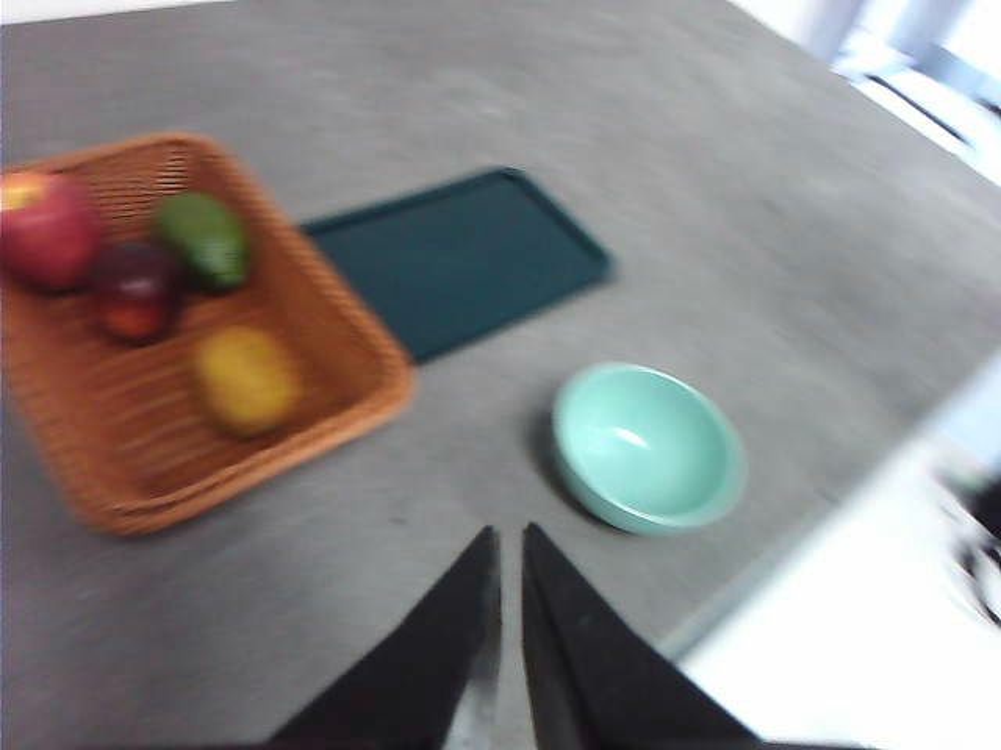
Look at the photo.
would the mint-green bowl be more than 300 mm across No.
Is the flat dark teal tray or is the orange-brown fruit the farther one from the camera? flat dark teal tray
